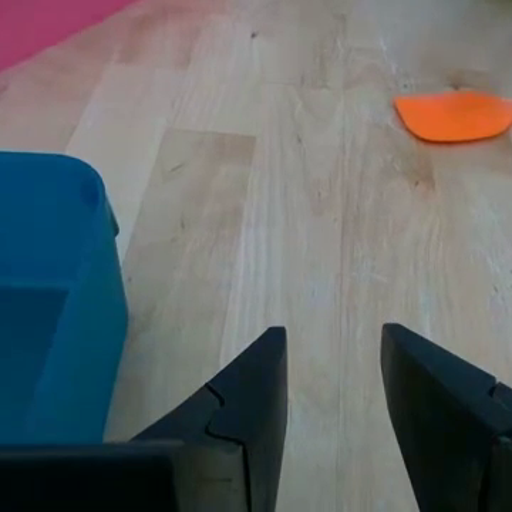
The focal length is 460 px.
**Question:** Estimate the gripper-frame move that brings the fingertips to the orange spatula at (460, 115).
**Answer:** right 8.6 centimetres, then up 4.4 centimetres, then forward 17.3 centimetres

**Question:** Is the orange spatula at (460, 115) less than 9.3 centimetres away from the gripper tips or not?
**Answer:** no

